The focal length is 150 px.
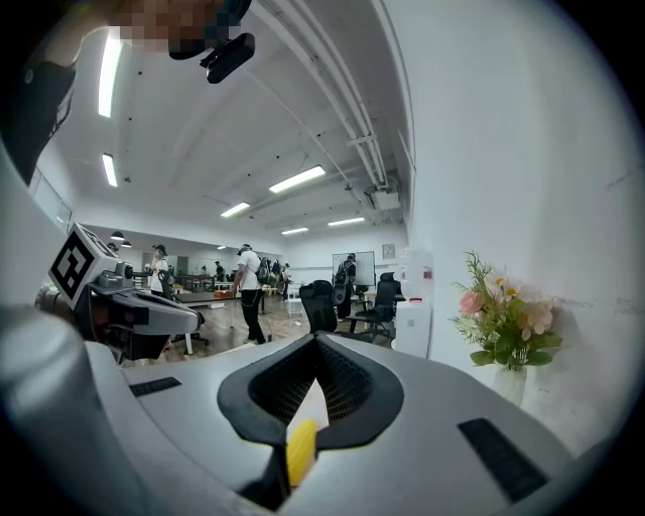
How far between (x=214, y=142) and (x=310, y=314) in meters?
3.19

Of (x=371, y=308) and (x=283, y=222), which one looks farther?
(x=283, y=222)

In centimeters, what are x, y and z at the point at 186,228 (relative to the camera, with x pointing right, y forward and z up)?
(-381.3, 348.2, 86.0)

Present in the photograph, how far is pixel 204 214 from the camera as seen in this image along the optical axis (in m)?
3.88

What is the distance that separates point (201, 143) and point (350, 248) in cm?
440.7

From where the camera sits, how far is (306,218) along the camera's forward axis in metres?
4.63

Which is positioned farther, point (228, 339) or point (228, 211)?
point (228, 211)

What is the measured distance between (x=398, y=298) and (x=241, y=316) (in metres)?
3.41

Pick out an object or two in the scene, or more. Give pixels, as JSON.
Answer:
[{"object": "corn", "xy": [299, 449]}]

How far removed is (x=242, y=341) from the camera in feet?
6.85

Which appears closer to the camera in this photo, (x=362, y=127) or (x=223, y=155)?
(x=362, y=127)

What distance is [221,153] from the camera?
7.319 feet

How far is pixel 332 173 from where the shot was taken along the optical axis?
114.58 inches

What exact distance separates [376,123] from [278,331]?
3882 millimetres

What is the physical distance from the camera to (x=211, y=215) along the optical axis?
13.241 ft

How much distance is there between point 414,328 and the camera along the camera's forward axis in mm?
1051

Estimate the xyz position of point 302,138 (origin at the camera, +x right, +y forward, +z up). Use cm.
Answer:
(-28.5, 212.2, 198.3)

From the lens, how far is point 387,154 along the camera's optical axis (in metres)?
2.31
